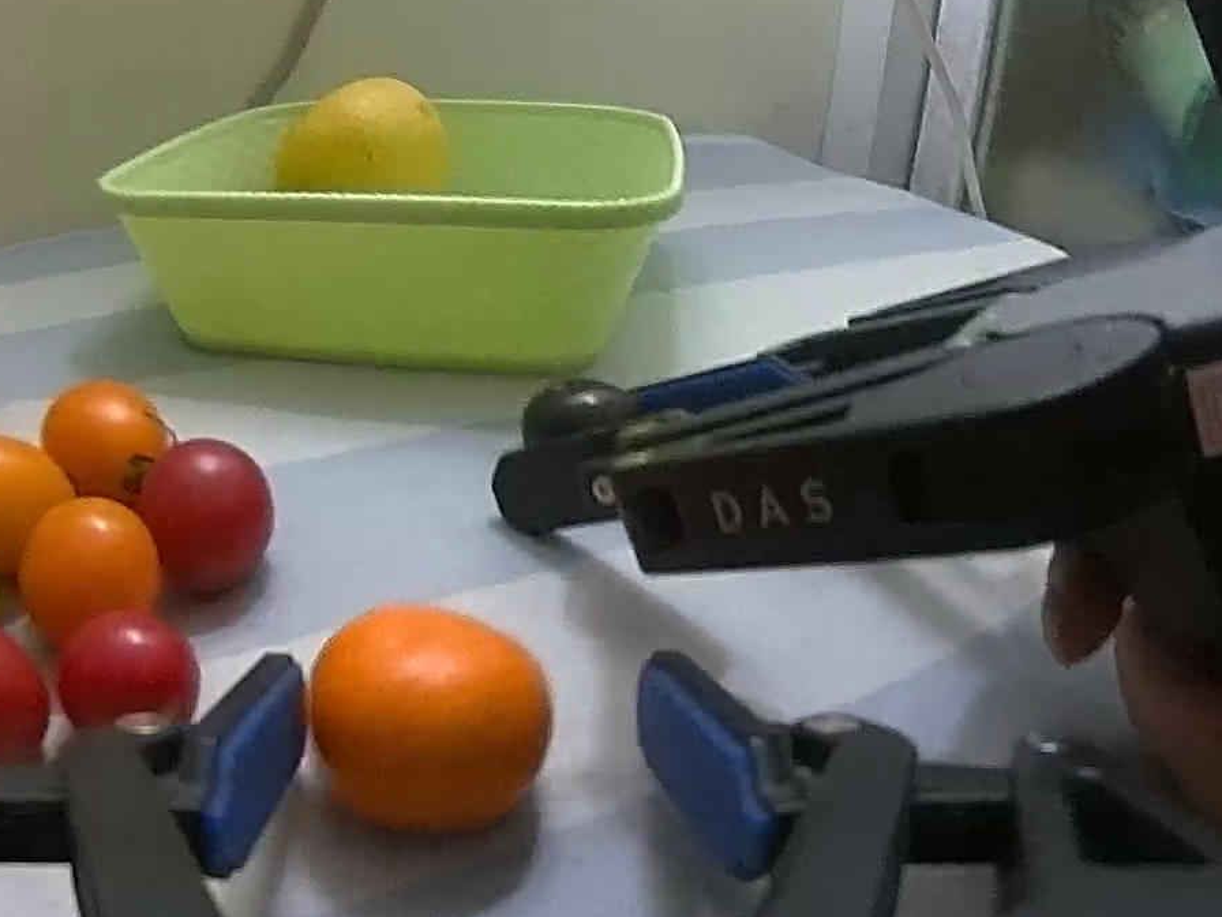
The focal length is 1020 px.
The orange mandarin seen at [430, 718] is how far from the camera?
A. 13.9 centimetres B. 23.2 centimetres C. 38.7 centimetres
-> A
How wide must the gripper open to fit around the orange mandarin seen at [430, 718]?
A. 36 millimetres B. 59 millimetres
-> A
